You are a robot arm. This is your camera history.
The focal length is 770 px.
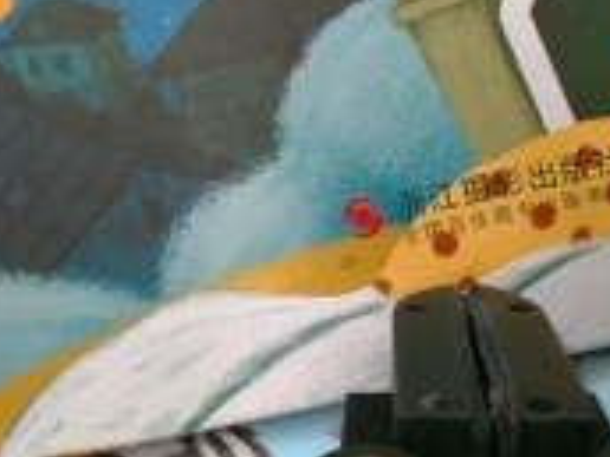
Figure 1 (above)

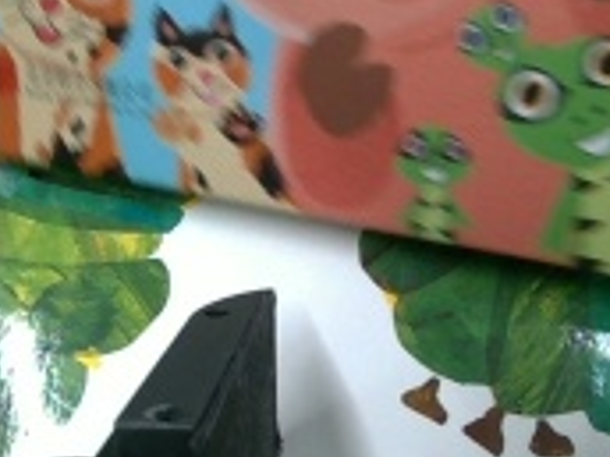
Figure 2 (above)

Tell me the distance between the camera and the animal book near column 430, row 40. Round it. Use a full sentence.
The animal book near column 430, row 40 has a depth from the camera of 11 cm.
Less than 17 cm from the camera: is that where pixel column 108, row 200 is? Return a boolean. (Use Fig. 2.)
True
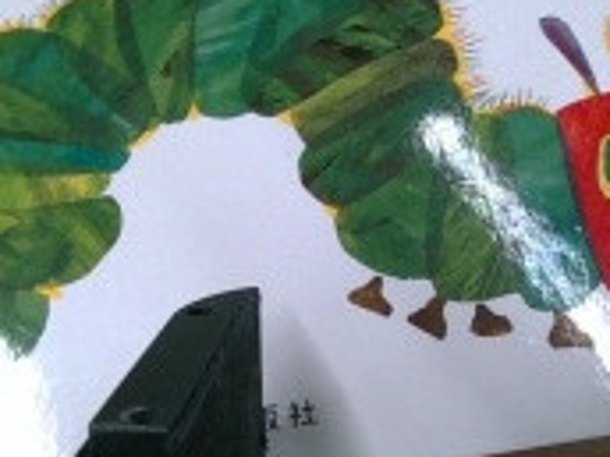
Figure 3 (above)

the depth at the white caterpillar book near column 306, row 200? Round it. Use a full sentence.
Relative to the camera, the white caterpillar book near column 306, row 200 sits at a depth of 13 cm.
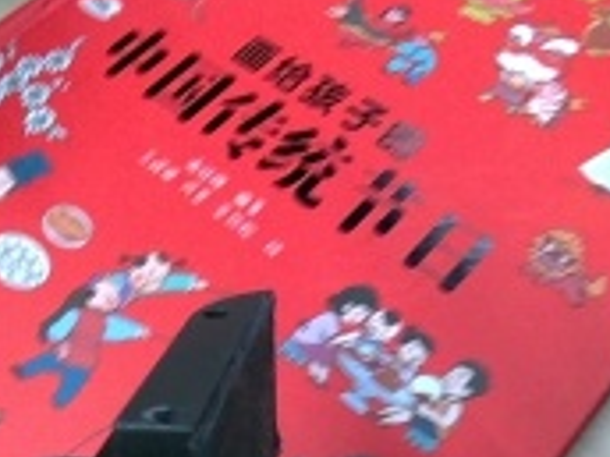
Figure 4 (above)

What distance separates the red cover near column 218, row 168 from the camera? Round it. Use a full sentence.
The camera depth at the red cover near column 218, row 168 is 17 cm.
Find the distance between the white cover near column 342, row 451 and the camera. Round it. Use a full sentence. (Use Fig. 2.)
The white cover near column 342, row 451 is at a depth of 11 cm.
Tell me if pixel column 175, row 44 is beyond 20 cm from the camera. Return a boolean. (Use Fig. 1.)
False
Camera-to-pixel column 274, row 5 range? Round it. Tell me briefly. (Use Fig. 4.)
Pixel column 274, row 5 is at a depth of 20 cm.
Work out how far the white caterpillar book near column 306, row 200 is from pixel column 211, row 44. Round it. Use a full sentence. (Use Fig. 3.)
The white caterpillar book near column 306, row 200 and pixel column 211, row 44 are 4 cm apart.
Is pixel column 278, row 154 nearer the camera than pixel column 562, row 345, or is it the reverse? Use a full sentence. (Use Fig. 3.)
Depth-wise, of pixel column 278, row 154 and pixel column 562, row 345, the nearer is pixel column 562, row 345.
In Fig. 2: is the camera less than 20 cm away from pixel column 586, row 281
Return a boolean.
True
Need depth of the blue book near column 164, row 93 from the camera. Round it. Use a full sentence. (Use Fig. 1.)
Measured from the camera, the blue book near column 164, row 93 is 11 cm away.
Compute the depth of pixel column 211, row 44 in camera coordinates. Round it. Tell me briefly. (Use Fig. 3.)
The depth of pixel column 211, row 44 is 15 cm.
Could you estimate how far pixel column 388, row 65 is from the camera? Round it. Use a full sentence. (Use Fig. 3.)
Looking through the camera, pixel column 388, row 65 is about 15 cm away.
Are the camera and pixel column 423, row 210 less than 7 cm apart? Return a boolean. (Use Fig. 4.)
False
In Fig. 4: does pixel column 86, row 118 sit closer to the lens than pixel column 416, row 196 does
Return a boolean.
False
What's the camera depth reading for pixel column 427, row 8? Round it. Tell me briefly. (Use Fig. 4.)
The depth of pixel column 427, row 8 is 19 cm.
